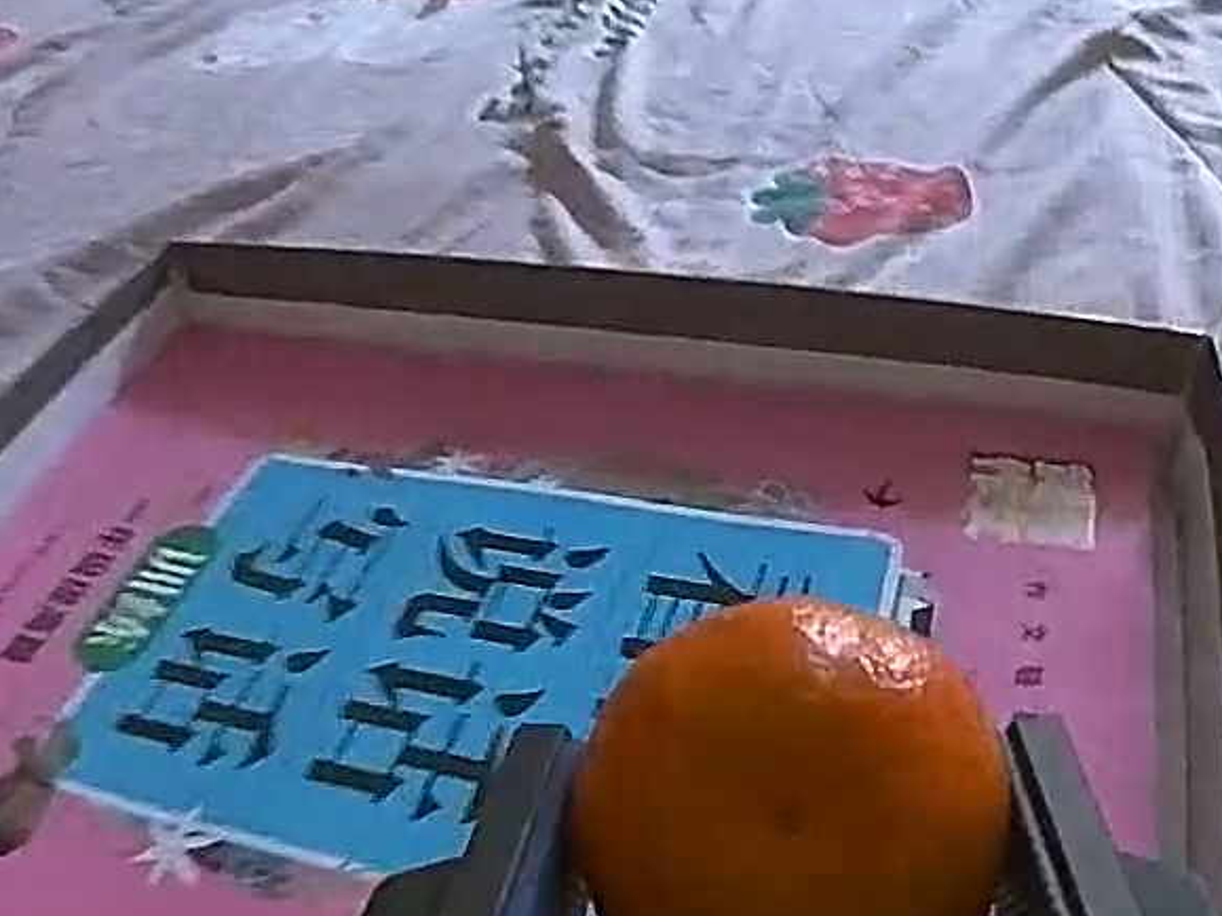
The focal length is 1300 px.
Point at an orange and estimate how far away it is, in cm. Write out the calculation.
Location: (790, 792)
Endpoints: (598, 908), (987, 714)
Span in pixels = sqrt((987 - 598)^2 + (908 - 714)^2) = 435 px
Real span ≈ 3.6 cm
Depth = focal length * real span / span in pixels = 1300 * 3.6 / 435 = 10.8 cm
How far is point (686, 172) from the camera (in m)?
0.437
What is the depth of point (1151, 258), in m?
0.394
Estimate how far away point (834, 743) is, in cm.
9.9
